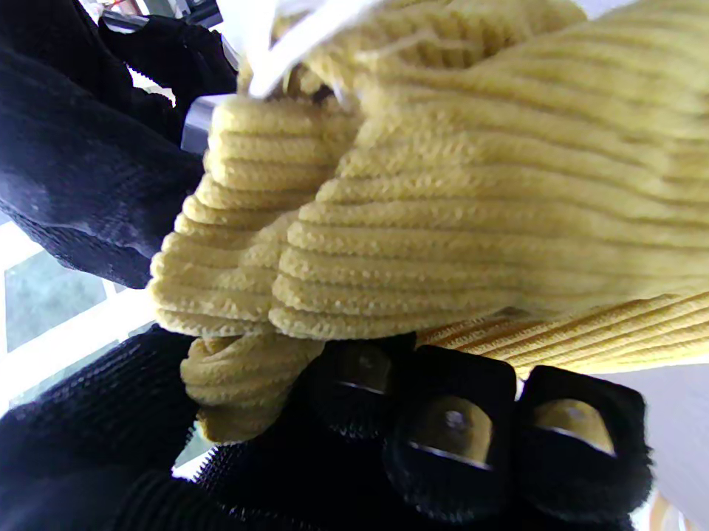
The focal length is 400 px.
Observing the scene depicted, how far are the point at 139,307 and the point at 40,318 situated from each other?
0.480 feet

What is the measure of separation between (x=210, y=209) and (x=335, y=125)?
0.032 meters

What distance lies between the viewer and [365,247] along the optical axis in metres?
0.084

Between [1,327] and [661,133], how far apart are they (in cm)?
70.6

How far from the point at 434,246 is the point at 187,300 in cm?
5.5

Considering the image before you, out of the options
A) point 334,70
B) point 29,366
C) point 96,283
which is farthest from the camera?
point 96,283

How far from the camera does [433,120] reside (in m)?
0.081

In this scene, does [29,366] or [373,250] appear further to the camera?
[29,366]

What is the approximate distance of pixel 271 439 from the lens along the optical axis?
99mm

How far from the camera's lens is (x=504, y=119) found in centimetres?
8.3

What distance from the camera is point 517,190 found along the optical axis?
8.5 cm

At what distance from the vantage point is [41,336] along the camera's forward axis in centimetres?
49.8

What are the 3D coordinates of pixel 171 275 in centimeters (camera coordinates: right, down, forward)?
(-4.1, 0.2, 8.8)

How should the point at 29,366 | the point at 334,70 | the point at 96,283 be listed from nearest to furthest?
the point at 334,70, the point at 29,366, the point at 96,283

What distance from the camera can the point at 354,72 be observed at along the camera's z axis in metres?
0.081

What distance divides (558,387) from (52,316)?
63.0 centimetres

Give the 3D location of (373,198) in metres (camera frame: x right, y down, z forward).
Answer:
(0.004, -0.014, 0.083)

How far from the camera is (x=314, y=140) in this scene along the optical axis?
8.5cm

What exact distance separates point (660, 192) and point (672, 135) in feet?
0.037

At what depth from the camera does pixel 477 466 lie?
0.257ft

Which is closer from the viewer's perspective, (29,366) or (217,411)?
(217,411)

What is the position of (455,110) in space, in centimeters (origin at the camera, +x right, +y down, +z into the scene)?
(1.9, -3.0, 8.1)

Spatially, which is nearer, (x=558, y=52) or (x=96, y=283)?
(x=558, y=52)
